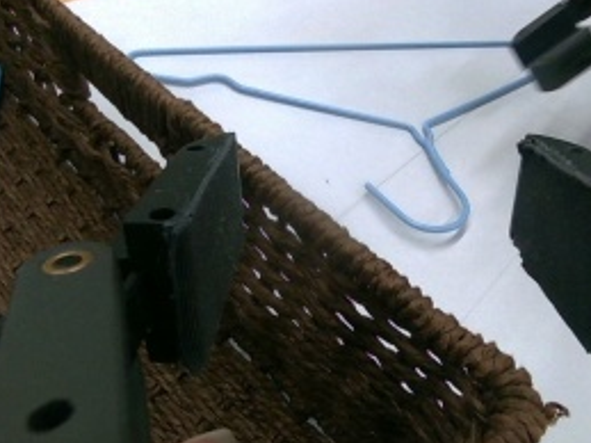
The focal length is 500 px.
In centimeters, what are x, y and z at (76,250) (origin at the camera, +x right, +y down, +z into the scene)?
(-3.5, 0.5, 8.3)

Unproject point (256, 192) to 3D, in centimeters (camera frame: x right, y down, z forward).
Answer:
(-1.2, -0.9, 16.1)

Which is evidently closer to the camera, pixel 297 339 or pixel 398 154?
pixel 297 339

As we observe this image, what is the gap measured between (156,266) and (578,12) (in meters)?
0.309

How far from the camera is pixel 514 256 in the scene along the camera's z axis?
28.2 cm

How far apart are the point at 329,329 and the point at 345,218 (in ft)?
0.450

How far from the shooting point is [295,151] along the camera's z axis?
326 millimetres

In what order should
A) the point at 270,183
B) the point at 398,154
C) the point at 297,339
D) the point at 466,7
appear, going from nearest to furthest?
the point at 270,183 → the point at 297,339 → the point at 398,154 → the point at 466,7

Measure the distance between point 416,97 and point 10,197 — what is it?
27.3 cm

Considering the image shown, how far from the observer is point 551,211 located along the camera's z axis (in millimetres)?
94

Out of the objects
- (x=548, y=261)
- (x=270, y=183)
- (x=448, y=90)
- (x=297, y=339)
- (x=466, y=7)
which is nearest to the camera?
(x=548, y=261)

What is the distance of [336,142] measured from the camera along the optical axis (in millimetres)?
333

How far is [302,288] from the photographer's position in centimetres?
16.6

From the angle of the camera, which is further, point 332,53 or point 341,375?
point 332,53

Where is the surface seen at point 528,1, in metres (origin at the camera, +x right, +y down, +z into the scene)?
(0.237, -0.224, 0.477)

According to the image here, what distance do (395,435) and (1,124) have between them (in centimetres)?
29.4

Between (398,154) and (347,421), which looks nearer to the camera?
(347,421)

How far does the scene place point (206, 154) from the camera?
0.104m

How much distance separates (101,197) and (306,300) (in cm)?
17.2

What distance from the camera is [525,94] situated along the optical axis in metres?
0.381

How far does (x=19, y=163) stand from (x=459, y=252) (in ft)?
0.854

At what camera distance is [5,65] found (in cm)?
31.5

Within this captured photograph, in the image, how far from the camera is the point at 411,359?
0.137m
